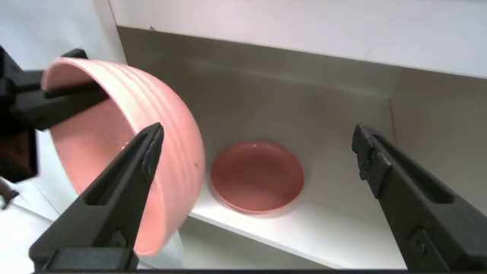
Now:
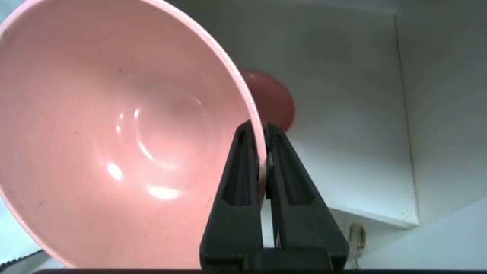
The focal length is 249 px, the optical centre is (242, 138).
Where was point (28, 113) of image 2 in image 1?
hidden
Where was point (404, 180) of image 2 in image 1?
hidden
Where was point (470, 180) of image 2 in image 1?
hidden
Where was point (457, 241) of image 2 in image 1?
out of view
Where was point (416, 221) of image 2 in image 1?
out of view
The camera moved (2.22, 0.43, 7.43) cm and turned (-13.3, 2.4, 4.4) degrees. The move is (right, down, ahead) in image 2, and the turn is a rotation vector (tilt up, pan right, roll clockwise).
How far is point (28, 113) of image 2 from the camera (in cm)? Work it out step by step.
Same point in image 1: hidden, so can't triangulate
Depth: about 13.3 cm
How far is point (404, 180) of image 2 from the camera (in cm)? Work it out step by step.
Same point in image 1: hidden, so can't triangulate
Depth: about 29.2 cm
